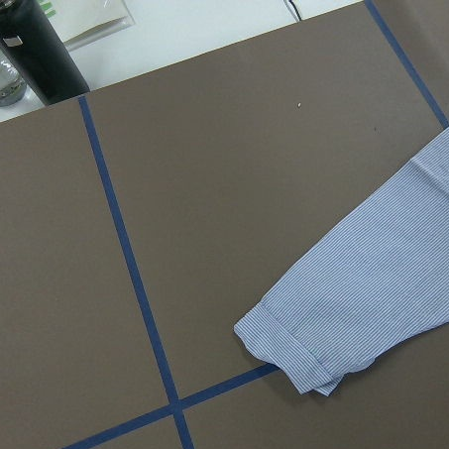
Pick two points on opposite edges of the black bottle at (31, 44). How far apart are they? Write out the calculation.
Real size: about 6.7 cm
Opposite edges: (10, 61), (52, 28)
Size in pixels = sqrt((52 - 10)^2 + (61 - 28)^2) = 53 px
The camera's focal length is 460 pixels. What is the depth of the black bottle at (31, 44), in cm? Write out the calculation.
Depth = focal length * real size / size in pixels = 460 * 6.7 / 53 = 58.2 cm
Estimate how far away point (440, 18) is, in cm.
61.1
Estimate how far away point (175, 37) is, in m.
0.737
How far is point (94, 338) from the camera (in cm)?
47.9
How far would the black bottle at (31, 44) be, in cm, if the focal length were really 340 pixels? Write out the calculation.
Depth = focal length * real size / size in pixels = 340 * 6.7 / 53 = 43.0 cm
